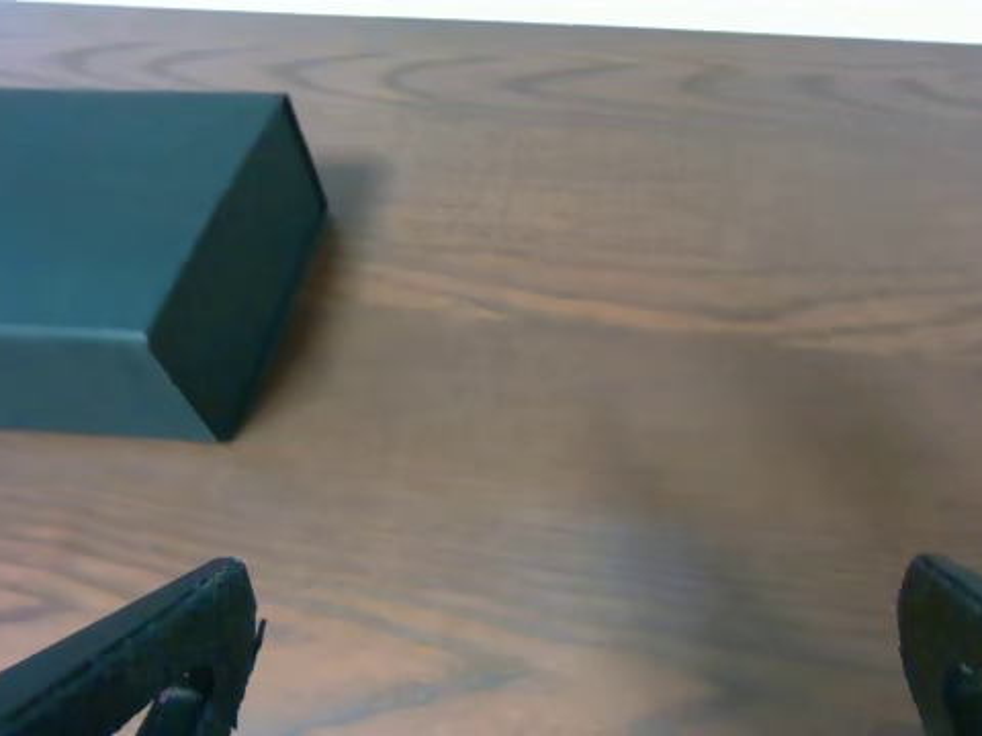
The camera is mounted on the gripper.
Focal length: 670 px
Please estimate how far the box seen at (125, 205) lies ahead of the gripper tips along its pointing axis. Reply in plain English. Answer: The gripper's remaining advance to be level with the box seen at (125, 205) is 23.0 centimetres.
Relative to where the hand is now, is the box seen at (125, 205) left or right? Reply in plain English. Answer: In the photo, the box seen at (125, 205) is found to the left of the gripper.
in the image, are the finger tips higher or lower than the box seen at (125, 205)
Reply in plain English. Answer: The finger tips are lower in the image.
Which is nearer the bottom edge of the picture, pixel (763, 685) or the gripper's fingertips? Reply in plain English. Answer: Pixel (763, 685) is nearer the bottom of the picture than the gripper's fingertips.
